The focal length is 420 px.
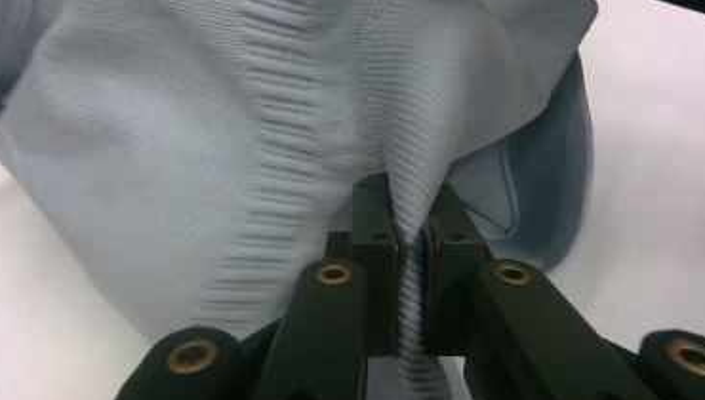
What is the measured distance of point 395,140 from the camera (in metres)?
0.093

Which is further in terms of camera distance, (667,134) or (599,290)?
(667,134)

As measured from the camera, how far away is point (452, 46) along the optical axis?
0.299 ft

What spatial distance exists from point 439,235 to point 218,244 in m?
0.058

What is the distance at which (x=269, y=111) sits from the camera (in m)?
0.101

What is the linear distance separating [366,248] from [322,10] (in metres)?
0.056

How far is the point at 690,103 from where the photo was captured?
242mm

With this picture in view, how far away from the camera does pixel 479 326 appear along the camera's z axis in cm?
7.2

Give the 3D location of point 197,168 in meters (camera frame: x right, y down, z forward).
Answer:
(-0.040, -0.008, 0.108)

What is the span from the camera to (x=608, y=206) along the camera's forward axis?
20.1 cm

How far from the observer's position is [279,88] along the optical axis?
0.099 metres

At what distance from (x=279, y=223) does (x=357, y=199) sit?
2.5cm

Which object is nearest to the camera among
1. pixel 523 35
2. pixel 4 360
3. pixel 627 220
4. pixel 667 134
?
pixel 523 35

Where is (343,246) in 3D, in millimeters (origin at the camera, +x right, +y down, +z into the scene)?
(-2, 10, 89)

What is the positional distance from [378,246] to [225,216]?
0.047m

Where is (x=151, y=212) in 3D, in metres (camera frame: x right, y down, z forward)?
(-0.053, 0.003, 0.110)

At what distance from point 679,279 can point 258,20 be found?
0.662 feet

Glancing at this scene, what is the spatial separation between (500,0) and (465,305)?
0.086 metres

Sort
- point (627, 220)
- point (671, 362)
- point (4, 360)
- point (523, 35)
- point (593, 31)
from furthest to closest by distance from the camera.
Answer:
point (593, 31)
point (627, 220)
point (4, 360)
point (523, 35)
point (671, 362)

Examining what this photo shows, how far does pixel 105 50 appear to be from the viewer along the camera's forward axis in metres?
0.102

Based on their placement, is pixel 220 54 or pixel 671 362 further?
pixel 220 54

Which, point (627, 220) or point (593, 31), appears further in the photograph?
point (593, 31)

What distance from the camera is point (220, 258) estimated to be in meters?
0.106
